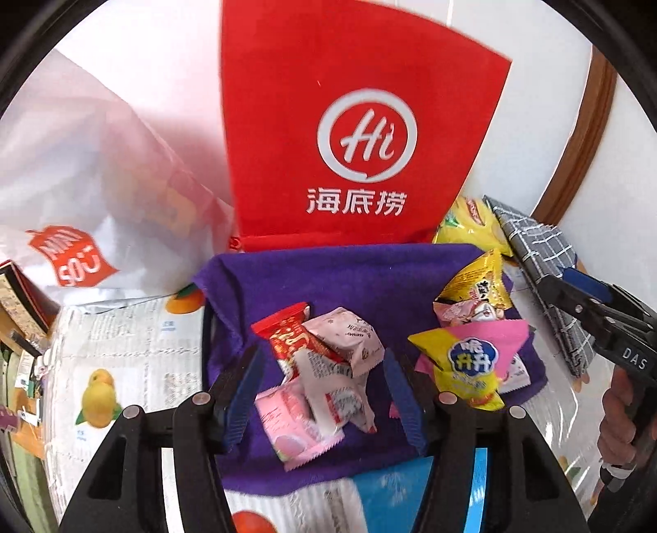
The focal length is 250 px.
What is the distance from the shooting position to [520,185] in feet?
1.291

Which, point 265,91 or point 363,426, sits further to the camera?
point 363,426

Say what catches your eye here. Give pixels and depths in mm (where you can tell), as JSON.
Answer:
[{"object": "purple cloth", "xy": [328, 279], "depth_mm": 271}, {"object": "red packet", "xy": [287, 340], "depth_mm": 205}, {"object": "white plastic bag", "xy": [82, 204]}, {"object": "pink wafer packet", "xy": [291, 431], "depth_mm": 157}]

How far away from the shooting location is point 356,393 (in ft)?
0.545

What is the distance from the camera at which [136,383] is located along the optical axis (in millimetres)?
179

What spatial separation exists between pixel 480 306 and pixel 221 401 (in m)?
0.236

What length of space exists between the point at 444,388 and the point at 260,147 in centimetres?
22.5

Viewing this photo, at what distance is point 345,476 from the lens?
135mm

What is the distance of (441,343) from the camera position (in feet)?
0.573

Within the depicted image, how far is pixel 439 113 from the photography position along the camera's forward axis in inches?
6.12

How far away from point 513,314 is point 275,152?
300 mm

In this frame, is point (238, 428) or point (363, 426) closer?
point (238, 428)

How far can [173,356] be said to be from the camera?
20.4 centimetres

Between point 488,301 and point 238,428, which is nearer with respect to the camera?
point 238,428

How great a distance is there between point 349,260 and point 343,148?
0.122 m

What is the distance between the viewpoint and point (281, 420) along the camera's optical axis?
0.527 feet

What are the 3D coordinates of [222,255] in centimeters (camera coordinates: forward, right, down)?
(23.5, -10.1, -2.9)

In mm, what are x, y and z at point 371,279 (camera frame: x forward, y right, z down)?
(279, 53, -6)
